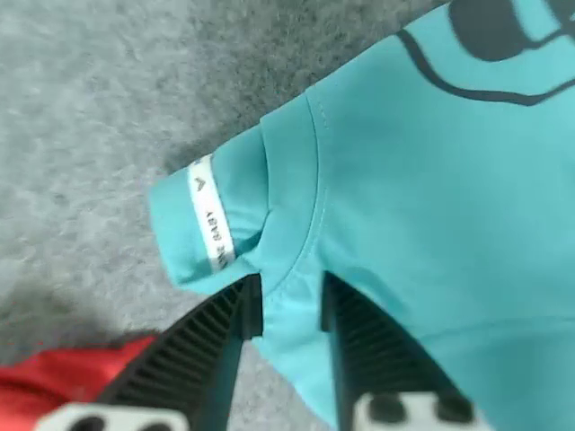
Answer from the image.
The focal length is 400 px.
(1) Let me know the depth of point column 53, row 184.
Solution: around 190 millimeters
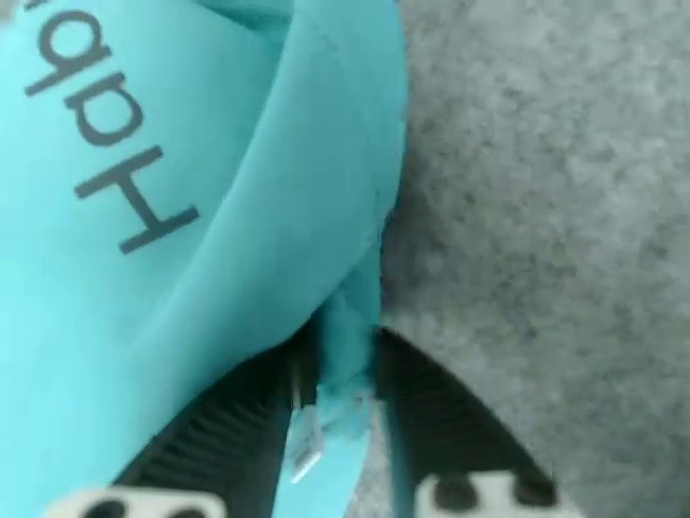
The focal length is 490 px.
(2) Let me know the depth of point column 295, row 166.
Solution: around 109 millimeters
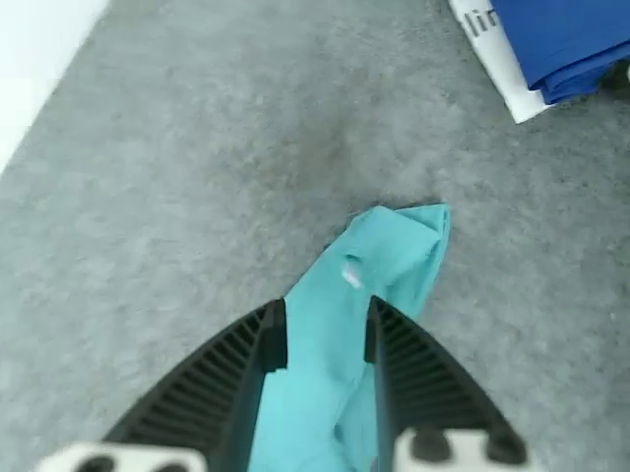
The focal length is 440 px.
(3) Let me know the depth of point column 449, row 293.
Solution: around 294 millimeters
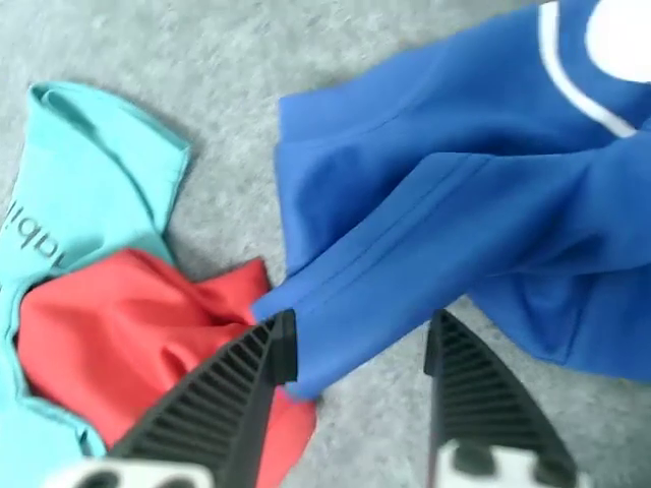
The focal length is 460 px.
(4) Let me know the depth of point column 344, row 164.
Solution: around 190 millimeters
